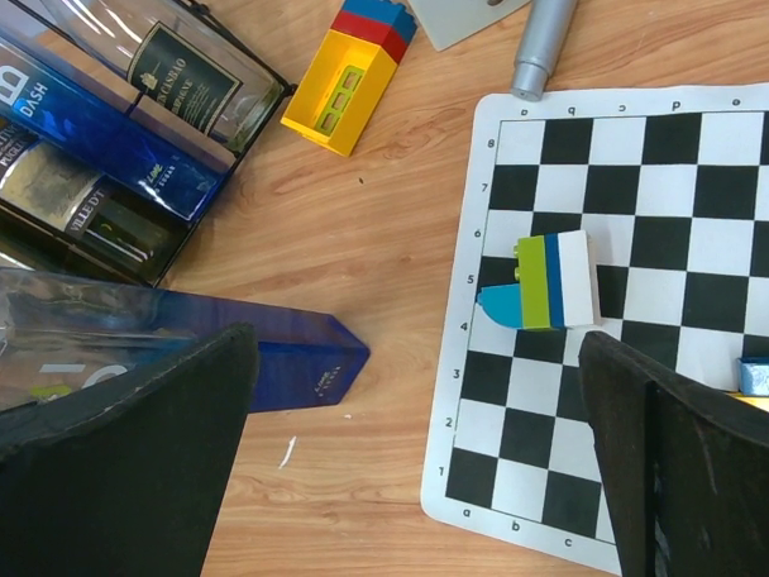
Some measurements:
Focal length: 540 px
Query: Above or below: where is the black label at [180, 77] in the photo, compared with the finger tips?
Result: above
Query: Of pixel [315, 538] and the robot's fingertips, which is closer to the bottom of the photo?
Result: pixel [315, 538]
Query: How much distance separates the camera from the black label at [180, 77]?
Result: 0.459 m
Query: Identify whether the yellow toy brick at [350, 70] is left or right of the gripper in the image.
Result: left
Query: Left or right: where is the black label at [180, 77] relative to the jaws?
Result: left
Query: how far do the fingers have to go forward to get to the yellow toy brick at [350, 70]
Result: 0.390 m
